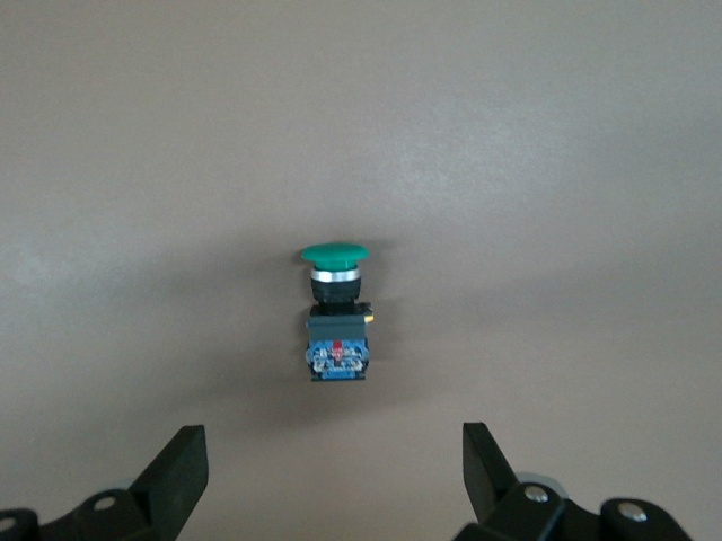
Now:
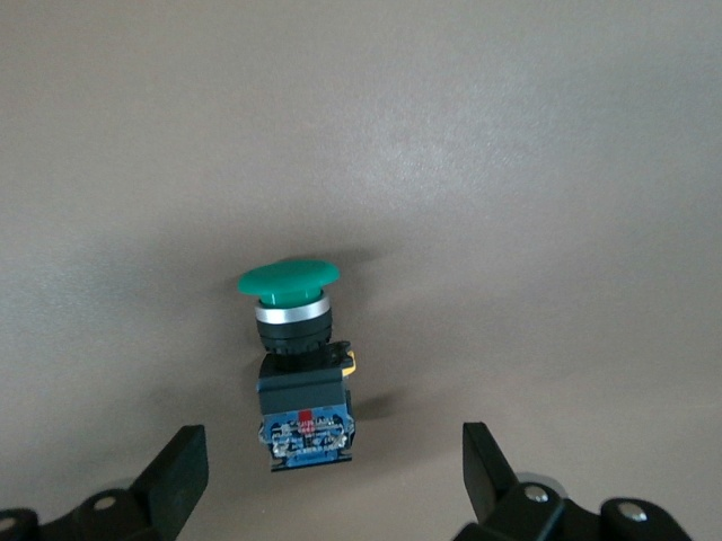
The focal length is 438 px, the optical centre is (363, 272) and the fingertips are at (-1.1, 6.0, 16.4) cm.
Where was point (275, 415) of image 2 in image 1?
[317, 342]
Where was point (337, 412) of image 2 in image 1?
[358, 345]
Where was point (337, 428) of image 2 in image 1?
[357, 356]
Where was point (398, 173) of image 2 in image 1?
[415, 190]
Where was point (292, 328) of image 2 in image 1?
[335, 285]
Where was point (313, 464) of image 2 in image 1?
[339, 379]
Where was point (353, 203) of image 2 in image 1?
[382, 208]
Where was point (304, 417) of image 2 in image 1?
[336, 345]
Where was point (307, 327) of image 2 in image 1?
[344, 286]
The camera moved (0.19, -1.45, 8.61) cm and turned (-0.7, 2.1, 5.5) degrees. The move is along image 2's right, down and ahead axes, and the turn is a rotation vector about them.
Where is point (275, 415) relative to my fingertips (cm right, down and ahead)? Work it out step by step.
Match in image 1: (317, 342)
Lens distortion: small
With the camera's turn undone = (317, 342) rotated by (0.7, -2.1, -5.5) degrees = (308, 342)
Parallax in y = 342 − 415 = -73 px
Pixels from centre = 342 − 272 = 70 px
Depth = (focal length × move down − pixels from centre × move ahead) / parallax = (438 × (-1.45) − 70 × 8.61) / (-73) = (-635.1 − 602.7) / (-73) = -1237.8 / (-73) = 17.0 cm
Right of the camera = (x − centre x) × depth / focal length = (275 − 363) × 17.0 / 438 = -3.4 cm
Down from the camera = (y − centre y) × depth / focal length = (415 − 272) × 17.0 / 438 = 5.6 cm
Offset = (right, down, depth) − fingertips = (-3.4, 5.6, 17.0) − (-1.1, 6.0, 16.4) = (-2.3, -0.4, 0.6) cm
If I closed now, would that point be between the fingertips? maybe
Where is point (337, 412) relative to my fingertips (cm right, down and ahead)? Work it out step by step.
Match in image 1: (358, 345)
Lens distortion: small
With the camera's turn undone = (358, 345) rotated by (0.7, -2.1, -5.5) degrees = (349, 340)
Parallax in y = 340 − 412 = -72 px
Pixels from centre = 340 − 272 = 68 px
Depth = (focal length × move down − pixels from centre × move ahead) / parallax = (438 × (-1.45) − 68 × 8.61) / (-72) = (-635.1 − 585.48) / (-72) = -1220.58 / (-72) = 17.0 cm
Right of the camera = (x − centre x) × depth / focal length = (337 − 363) × 17.0 / 438 = -1.0 cm
Down from the camera = (y − centre y) × depth / focal length = (412 − 272) × 17.0 / 438 = 5.4 cm
Offset = (right, down, depth) − fingertips = (-1.0, 5.4, 17.0) − (-1.1, 6.0, 16.4) = (0.1, -0.6, 0.6) cm
If I closed now, would that point be between the fingertips? maybe
